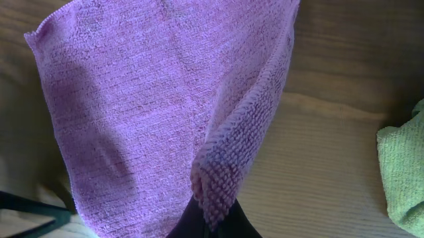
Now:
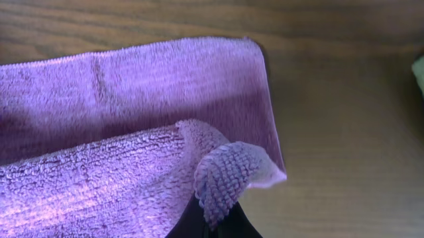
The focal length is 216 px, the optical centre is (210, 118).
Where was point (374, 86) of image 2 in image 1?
[345, 143]
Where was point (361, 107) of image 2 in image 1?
[331, 157]
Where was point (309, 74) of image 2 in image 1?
[297, 125]
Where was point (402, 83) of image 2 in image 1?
[367, 143]
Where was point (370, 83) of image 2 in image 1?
[342, 140]
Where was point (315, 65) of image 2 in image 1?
[303, 118]
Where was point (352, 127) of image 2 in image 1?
[320, 171]
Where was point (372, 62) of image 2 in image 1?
[349, 123]
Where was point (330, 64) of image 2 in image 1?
[316, 120]
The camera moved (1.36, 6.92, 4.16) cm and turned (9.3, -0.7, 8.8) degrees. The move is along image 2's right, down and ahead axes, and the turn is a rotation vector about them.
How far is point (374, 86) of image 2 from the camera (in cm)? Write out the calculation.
Same point in image 1: (345, 143)
Lens distortion: small
With the camera's turn undone = (345, 143) rotated by (-9.3, 0.7, -8.8) degrees = (357, 158)
Disparity in y = 158 - 86 = 72 px
Pixels from centre = 158 - 118 = 40 px
Depth = (focal length * move down - pixels from centre * move ahead) / disparity = (216 * 6.92 - 40 * 4.16) / 72 = (1494.72 - 166.4) / 72 = 1328.32 / 72 = 18.4 cm
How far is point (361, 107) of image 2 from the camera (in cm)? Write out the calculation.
Same point in image 1: (331, 157)
Lens distortion: small
With the camera's turn undone = (331, 157) rotated by (-9.3, 0.7, -8.8) degrees = (347, 174)
Disparity in y = 174 - 107 = 67 px
Pixels from centre = 174 - 118 = 56 px
Depth = (focal length * move down - pixels from centre * move ahead) / disparity = (216 * 6.92 - 56 * 4.16) / 67 = (1494.72 - 232.96) / 67 = 1261.76 / 67 = 18.8 cm
